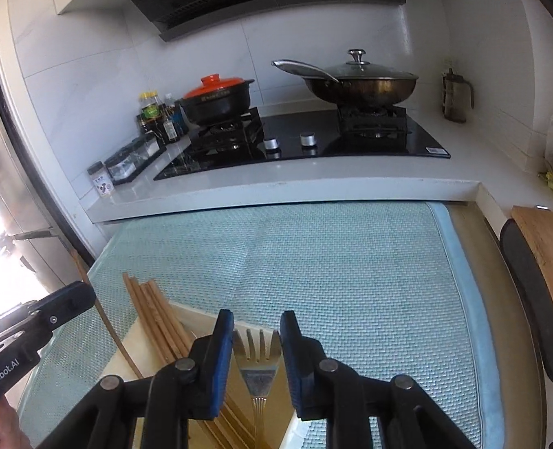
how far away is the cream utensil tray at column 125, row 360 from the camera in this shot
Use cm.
I'd say 16.3cm.

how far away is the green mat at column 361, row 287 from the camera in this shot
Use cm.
I'd say 32.0cm.

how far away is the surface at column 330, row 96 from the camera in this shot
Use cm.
I'd say 55.3cm.

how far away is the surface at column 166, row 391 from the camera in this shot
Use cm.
I'd say 5.6cm.

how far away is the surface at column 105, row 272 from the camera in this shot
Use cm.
I'd say 44.5cm.

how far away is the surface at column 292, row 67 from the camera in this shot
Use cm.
I'd say 36.5cm.

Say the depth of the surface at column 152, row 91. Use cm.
I'd estimate 83.9cm.

